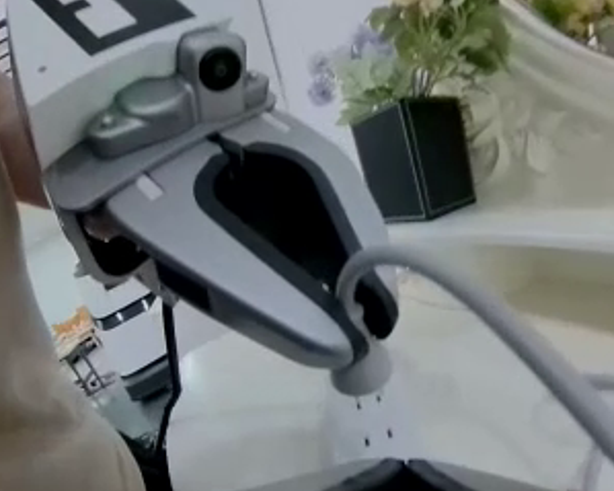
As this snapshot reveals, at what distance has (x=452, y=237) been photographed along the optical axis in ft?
0.825

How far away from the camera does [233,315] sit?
0.105 m

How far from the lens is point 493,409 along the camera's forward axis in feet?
0.490

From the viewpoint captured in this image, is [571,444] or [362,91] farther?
[362,91]

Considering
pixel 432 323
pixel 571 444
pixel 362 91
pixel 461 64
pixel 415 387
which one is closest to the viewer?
pixel 571 444

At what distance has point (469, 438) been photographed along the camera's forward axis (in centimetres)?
13.9

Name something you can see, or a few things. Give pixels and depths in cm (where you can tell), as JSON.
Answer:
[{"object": "plug", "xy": [358, 376], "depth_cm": 10.6}, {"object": "white power strip", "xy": [370, 436]}]

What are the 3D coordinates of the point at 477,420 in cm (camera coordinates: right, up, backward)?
(10.0, -10.7, -14.8)

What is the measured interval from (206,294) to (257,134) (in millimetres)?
75

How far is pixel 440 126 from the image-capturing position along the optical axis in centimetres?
30.1

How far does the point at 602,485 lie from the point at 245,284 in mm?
180

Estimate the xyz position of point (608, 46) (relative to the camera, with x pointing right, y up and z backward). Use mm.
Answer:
(242, 197, -172)

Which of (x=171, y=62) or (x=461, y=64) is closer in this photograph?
(x=171, y=62)

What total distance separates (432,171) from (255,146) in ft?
0.718

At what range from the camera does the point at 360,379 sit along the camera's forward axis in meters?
0.107

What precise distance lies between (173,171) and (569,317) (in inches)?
11.45

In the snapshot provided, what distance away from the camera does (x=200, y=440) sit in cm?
26.0

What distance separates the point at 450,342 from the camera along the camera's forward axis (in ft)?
0.790
